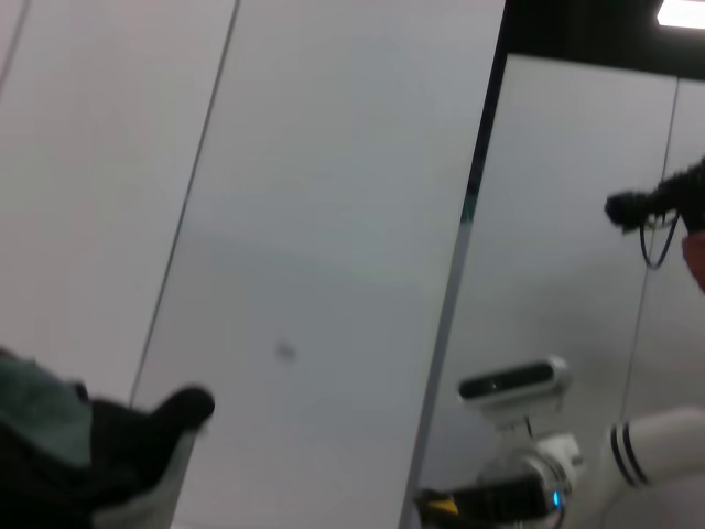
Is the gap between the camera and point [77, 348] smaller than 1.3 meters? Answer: Yes
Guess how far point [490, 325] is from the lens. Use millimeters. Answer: The depth is 1450 millimeters.
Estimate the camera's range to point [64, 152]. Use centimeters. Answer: It's about 71.7 centimeters away.
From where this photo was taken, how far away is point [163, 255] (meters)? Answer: Estimated at 0.947 meters.
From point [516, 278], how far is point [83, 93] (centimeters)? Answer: Close to 100.6 centimeters.
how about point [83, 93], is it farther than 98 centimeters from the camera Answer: No
